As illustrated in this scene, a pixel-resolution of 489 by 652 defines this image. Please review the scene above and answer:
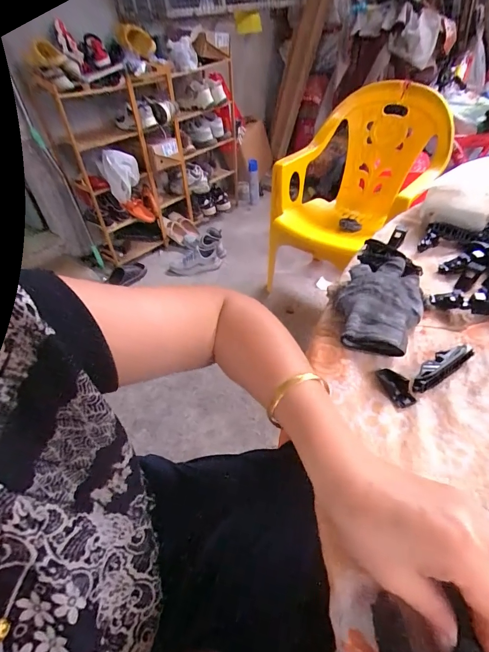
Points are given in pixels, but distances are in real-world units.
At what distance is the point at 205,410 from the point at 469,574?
107.4 centimetres

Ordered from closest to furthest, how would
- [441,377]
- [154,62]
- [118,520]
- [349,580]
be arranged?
[349,580]
[118,520]
[441,377]
[154,62]

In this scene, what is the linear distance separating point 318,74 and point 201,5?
1.19 metres

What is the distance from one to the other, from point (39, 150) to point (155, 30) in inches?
26.08

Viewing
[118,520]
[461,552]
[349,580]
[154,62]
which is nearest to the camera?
[461,552]

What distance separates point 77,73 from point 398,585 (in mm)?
1571

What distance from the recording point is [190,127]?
1707 millimetres

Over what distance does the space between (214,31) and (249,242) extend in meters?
0.92

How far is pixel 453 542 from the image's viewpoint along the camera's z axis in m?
0.17

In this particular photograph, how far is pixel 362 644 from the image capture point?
203mm

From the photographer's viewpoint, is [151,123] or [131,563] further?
[151,123]

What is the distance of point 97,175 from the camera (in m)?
1.45

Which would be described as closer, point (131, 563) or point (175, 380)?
point (131, 563)

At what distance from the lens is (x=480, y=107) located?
2079 mm

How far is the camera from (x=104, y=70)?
1.24 metres

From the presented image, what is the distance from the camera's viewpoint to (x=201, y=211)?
203.6 cm

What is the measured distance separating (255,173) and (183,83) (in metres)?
0.71

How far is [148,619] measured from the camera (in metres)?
0.29

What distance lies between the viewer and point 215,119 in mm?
1742

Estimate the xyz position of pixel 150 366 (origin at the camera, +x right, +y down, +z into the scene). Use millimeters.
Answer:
(-82, 35, 297)

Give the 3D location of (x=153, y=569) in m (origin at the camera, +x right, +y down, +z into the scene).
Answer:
(-0.079, 0.210, 0.292)

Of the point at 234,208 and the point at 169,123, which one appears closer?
the point at 169,123

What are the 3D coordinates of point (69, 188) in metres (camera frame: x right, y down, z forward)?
(-0.793, -0.622, 1.534)
